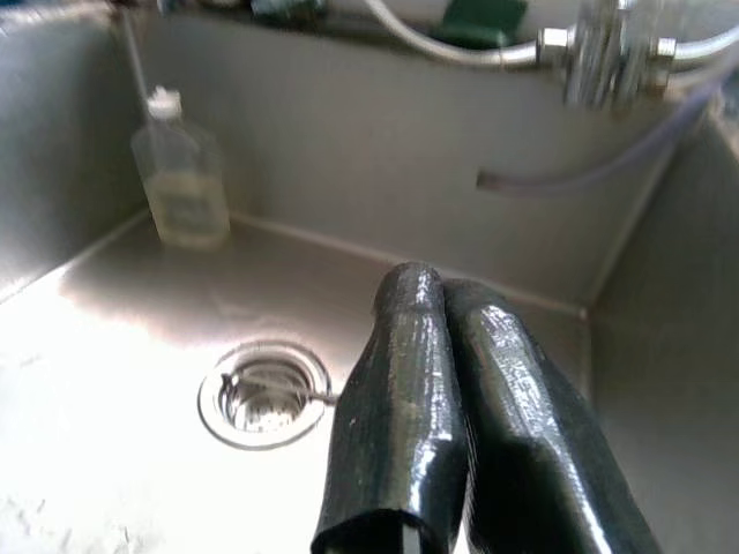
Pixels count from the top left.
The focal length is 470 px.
(1) Camera distance of the spot at (223, 508)?
A) 10 centimetres
B) 17 centimetres
C) 57 centimetres
D) 31 centimetres
Solution: D
(2) I need the actual distance from the spot at (557, 224) to the spot at (32, 387), not the on-screen one.
A) 47 centimetres
B) 25 centimetres
C) 89 centimetres
Solution: A
(3) How far back from the lens is the spot at (334, 206)?
A) 52 centimetres
B) 27 centimetres
Solution: A
